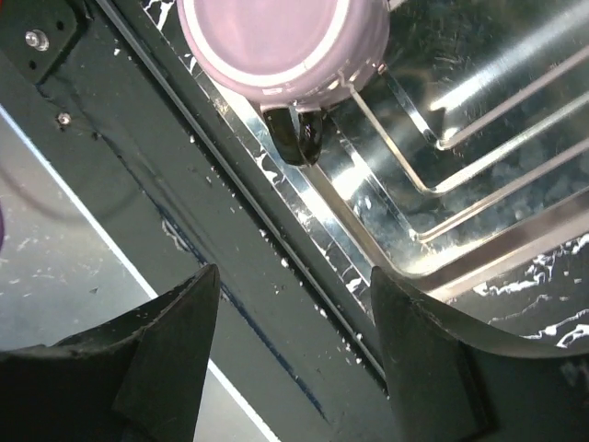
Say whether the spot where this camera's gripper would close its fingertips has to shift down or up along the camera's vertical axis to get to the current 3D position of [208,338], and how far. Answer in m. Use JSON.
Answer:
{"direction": "down", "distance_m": 0.021}

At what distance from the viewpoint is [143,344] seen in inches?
2.97

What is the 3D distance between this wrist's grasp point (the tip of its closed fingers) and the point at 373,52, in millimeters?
117

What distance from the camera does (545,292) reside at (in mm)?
234

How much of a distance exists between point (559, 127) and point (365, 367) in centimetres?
21.2

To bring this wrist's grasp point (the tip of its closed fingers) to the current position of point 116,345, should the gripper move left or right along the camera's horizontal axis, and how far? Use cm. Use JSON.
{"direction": "left", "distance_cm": 3.3}

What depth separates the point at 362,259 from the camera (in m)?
0.255

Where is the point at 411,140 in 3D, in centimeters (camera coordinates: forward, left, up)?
(22.4, -7.1, 5.3)

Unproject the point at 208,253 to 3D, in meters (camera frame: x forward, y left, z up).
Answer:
(0.287, 0.071, -0.023)

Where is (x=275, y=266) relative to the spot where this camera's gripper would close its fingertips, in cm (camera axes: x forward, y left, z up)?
(12.8, 1.6, -1.3)

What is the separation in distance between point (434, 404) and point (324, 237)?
0.186m

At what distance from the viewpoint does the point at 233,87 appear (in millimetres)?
156

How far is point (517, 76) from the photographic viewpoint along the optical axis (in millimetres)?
199

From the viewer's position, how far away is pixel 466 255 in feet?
0.781

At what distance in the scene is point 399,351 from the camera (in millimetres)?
105

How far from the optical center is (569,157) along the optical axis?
0.675ft

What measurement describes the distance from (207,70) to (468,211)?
0.576 ft

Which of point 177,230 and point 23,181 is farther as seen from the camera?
point 23,181

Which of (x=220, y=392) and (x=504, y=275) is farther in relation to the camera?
(x=220, y=392)

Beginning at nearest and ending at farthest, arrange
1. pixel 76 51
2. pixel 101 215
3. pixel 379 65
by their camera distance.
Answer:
pixel 379 65 < pixel 76 51 < pixel 101 215

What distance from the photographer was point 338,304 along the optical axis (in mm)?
277

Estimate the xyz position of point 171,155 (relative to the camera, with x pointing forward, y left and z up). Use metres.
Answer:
(0.268, 0.094, 0.052)

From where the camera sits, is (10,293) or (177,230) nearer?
(177,230)

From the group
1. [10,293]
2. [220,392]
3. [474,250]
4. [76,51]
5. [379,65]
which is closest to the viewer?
[379,65]

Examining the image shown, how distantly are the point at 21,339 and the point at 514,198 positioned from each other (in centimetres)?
47.9

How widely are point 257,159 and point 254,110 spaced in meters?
0.034
